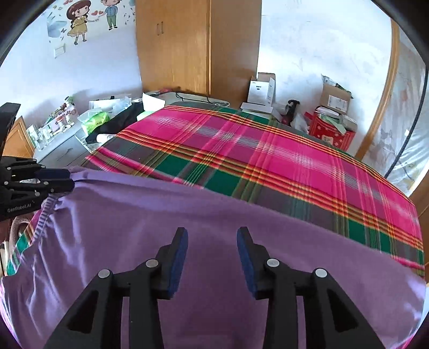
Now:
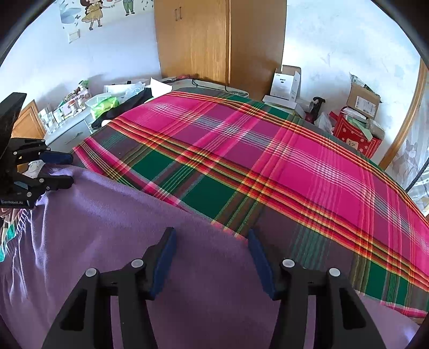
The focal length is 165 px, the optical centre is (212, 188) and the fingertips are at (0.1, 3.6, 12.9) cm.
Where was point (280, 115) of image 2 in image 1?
[262, 122]
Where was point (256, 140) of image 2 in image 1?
[247, 142]
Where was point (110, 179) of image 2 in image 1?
[139, 177]
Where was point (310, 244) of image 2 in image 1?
[298, 208]
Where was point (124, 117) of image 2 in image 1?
[133, 129]
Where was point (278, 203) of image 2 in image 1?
[272, 183]
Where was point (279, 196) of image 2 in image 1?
[271, 179]
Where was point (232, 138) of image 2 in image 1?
[230, 142]
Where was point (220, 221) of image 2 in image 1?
[235, 197]
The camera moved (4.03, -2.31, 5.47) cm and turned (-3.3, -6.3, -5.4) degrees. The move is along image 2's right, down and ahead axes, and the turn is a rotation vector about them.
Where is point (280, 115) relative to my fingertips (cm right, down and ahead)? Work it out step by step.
In image 1: (262, 122)
Lens distortion: too large to triangulate
Estimated depth ≈ 24.5 cm
Right of the camera ≈ 11.6 cm
Down from the camera ≈ -12.3 cm
From the fingertips = (right, down, depth) - fingertips = (11.6, -12.3, 24.5) - (0.1, 3.6, 12.9) = (11.5, -15.9, 11.6) cm
Between the fingers? no
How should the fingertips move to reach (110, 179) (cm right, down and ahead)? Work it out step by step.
In image 1: (139, 177)
Lens distortion: too large to triangulate
Estimated depth ≈ 15.2 cm
Right of the camera ≈ -10.9 cm
Down from the camera ≈ -0.9 cm
From the fingertips = (right, down, depth) - fingertips = (-10.9, -0.9, 15.2) - (0.1, 3.6, 12.9) = (-11.0, -4.5, 2.3) cm
Between the fingers? no
